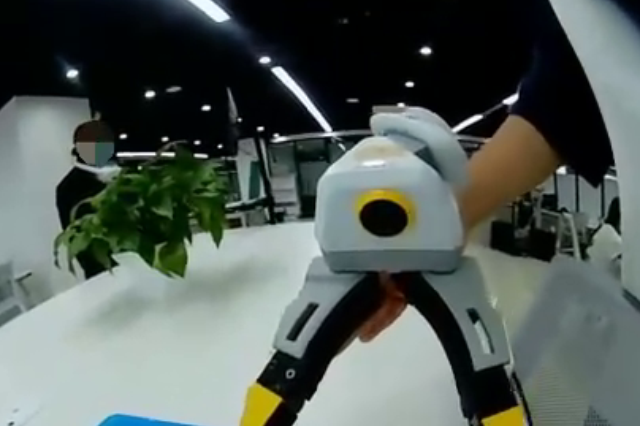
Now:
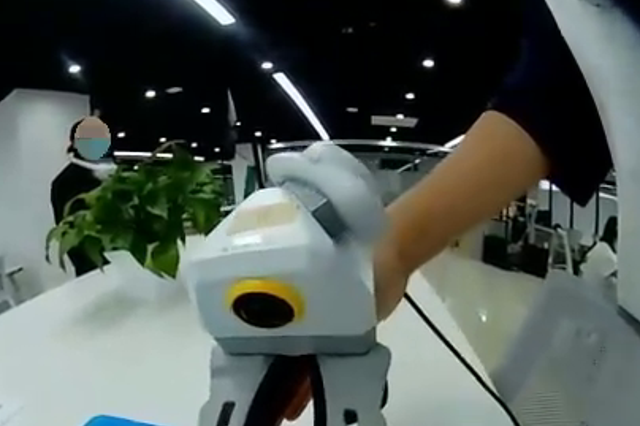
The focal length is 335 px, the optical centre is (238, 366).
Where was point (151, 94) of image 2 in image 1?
[150, 94]
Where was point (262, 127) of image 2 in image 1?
[264, 122]
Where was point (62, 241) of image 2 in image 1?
[70, 245]
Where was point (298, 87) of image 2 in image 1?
[297, 81]
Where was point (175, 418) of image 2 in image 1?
[189, 414]
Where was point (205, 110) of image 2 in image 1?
[205, 107]
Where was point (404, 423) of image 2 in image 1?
[413, 412]
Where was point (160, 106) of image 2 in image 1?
[160, 106]
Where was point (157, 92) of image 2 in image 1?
[157, 92]
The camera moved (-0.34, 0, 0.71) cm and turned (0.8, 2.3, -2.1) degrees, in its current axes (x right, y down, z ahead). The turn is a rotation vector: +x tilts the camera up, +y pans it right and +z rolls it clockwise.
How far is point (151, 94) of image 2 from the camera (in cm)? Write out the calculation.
In image 1: (150, 94)
Lens distortion: too large to triangulate
Estimated depth ~ 306.0 cm
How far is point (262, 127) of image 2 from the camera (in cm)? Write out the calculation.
In image 1: (264, 122)
Lens distortion: too large to triangulate
Estimated depth ~ 438.8 cm
